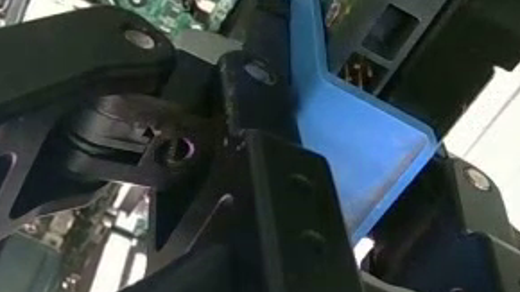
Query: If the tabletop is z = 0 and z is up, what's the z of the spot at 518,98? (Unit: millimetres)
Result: 0
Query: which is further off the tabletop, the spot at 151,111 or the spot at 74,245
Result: spot at 151,111
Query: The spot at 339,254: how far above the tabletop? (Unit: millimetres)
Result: 343
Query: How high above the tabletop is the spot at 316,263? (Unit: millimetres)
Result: 346
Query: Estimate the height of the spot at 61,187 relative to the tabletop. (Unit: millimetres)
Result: 320
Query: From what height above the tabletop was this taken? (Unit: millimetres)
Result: 407
